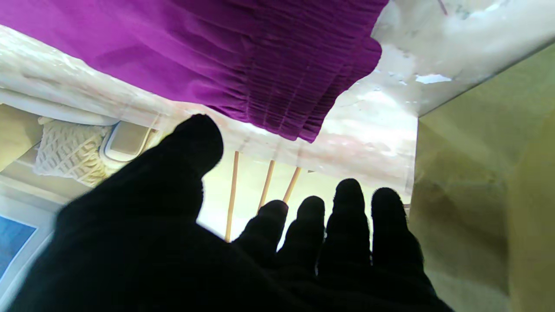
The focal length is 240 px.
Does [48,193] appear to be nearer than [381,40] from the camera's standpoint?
No

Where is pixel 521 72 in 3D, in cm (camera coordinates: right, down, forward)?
(11.8, -3.9, 11.3)

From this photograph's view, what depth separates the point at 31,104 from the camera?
0.554 m

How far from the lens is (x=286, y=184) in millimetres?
580

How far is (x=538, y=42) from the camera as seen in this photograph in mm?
106

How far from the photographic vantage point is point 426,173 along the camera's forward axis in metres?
0.171

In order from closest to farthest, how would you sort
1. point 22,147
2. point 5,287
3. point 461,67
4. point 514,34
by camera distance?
point 514,34 < point 461,67 < point 5,287 < point 22,147

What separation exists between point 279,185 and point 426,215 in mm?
426

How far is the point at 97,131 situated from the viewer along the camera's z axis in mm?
660

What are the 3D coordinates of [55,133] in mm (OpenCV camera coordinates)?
(-647, -55, 672)

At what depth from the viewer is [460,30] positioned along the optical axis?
0.113 metres

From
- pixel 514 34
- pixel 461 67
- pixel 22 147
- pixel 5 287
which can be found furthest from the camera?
pixel 22 147

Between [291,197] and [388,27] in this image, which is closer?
[388,27]

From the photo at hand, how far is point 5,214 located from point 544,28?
35.59 inches

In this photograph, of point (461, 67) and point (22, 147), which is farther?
point (22, 147)

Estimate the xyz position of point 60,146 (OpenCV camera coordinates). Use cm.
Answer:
(-62.1, -1.8, 66.2)

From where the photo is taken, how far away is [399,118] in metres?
0.204

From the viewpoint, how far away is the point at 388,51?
0.138 meters

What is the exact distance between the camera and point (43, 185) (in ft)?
1.944

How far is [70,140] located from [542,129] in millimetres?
904

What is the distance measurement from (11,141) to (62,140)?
0.456 feet

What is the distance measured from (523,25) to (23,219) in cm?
86.0

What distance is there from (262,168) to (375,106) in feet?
1.404
